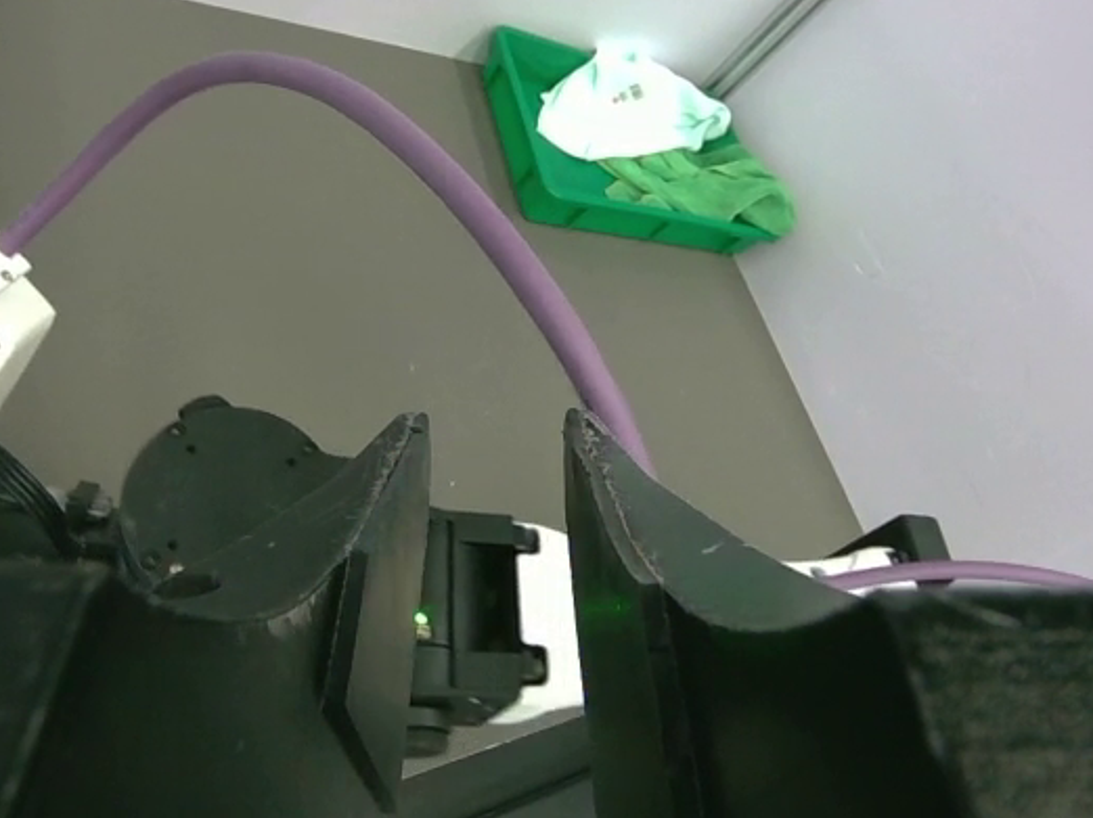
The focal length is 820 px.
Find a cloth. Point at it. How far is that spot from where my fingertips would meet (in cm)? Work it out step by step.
Where the fingertips would meet: at (495, 431), depth ≈ 14.9 cm
Cloth: at (620, 105), depth ≈ 103.2 cm
Ahead = object depth - fingertip depth = 103.2 - 14.9 = 88.3 cm
Right of the fingertips ≈ 16.4 cm
Down from the fingertips ≈ -29.7 cm
Distance = √(ahead² + right² + down²) = √(88.3² + 16.4² + (-29.7)²) = 94.6 cm
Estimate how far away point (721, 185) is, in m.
1.02
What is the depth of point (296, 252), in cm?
70.3
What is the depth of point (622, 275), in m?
0.92
